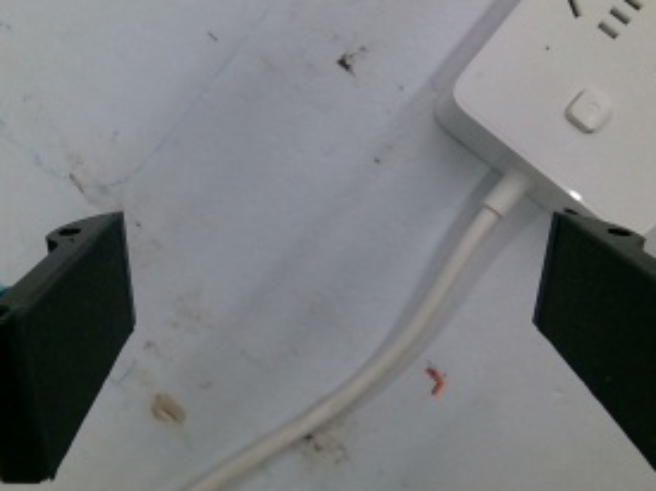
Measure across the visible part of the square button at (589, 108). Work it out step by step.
Real span: about 1.3 cm
Edges: (578, 126), (599, 94)
Span in the image = sqrt((599 - 578)^2 + (126 - 94)^2) = 38 px
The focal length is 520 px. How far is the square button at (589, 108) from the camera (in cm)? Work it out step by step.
Distance = focal length * real span / span in the image = 520 * 1.3 / 38 = 17.8 cm
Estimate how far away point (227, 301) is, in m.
0.218
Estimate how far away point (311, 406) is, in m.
0.215
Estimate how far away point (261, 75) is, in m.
0.219
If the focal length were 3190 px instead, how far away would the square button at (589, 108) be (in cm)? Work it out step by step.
Distance = focal length * real span / span in the image = 3190 * 1.3 / 38 = 109.1 cm
